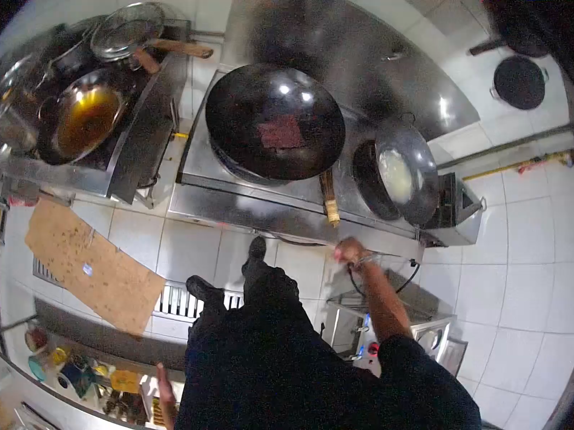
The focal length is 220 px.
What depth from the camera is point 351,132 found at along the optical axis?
0.961 meters

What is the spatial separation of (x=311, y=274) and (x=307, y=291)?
0.142 m

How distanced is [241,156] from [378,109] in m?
0.777

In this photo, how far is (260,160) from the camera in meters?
0.737

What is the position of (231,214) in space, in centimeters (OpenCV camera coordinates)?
(-18.9, -0.3, 74.0)

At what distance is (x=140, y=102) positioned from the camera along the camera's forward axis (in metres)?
0.562

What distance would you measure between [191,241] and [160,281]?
38.5 centimetres

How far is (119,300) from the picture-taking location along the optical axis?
116.8 centimetres

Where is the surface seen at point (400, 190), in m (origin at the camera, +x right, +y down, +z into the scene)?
(0.567, -0.128, 0.988)

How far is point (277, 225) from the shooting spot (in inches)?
31.35

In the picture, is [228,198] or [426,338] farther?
[426,338]

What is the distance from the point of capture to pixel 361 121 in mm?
979

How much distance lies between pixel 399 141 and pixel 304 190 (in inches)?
24.46

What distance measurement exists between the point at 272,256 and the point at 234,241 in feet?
0.953

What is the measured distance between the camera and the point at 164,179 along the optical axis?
1.412 meters

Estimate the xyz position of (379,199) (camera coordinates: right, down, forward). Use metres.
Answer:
(0.440, -0.079, 0.988)

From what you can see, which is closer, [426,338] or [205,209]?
[205,209]

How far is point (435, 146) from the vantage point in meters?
1.142

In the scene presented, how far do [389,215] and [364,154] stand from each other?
12.54 inches

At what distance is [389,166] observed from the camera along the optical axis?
974 millimetres
